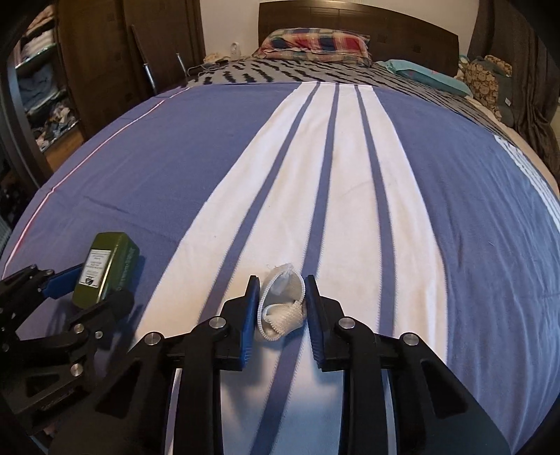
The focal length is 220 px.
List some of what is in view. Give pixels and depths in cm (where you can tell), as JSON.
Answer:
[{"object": "dark headboard", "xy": [356, 17]}, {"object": "crumpled white gauze strip", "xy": [281, 304], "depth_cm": 10.7}, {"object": "dark wardrobe", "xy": [98, 59]}]

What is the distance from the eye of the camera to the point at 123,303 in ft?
0.347

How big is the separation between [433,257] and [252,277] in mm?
131

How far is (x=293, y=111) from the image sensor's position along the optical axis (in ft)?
1.081

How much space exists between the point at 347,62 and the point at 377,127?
95.7 centimetres

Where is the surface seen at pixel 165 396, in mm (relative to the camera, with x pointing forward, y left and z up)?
(47, 37, -54)

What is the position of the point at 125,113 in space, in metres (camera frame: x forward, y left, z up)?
(0.460, 0.469, 0.358)

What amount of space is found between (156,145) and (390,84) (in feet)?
2.537

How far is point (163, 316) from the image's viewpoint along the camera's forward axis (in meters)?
0.119

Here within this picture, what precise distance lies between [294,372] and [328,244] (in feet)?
0.291

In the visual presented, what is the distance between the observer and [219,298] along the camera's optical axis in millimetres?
128

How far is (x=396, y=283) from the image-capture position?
0.406 feet

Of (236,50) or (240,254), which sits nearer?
(240,254)

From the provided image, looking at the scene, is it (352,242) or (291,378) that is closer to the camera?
(291,378)

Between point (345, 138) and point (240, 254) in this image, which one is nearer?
point (240, 254)

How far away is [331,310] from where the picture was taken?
8.6 centimetres

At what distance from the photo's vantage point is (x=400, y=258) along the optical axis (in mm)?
135

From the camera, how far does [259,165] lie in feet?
0.729
